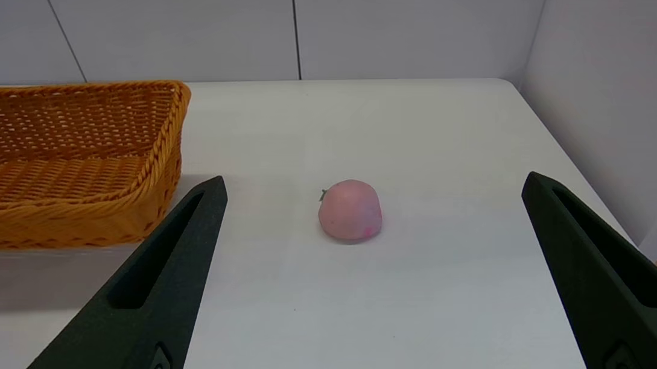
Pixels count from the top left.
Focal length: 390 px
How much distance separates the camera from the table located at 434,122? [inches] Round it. 21 inches, roughly.
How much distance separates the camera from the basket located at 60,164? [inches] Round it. 17 inches, roughly.
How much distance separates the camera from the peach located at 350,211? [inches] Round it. 13 inches, roughly.
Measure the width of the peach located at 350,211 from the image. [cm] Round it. 6 centimetres, roughly.
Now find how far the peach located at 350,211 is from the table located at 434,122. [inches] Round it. My estimate is 11 inches.
